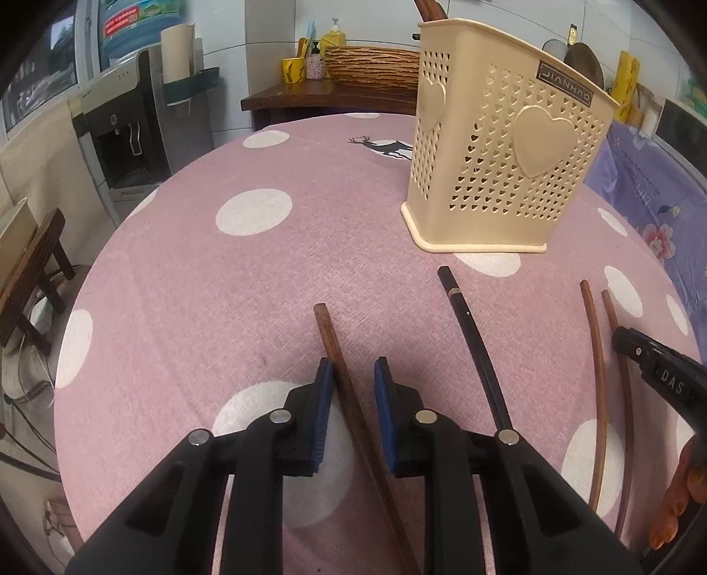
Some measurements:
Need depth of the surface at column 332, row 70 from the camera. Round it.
58 cm
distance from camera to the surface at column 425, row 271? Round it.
18 cm
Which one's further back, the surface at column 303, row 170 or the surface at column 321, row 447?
the surface at column 303, row 170
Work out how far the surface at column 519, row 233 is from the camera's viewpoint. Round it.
18 cm
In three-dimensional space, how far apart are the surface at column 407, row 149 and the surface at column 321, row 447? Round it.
35 cm
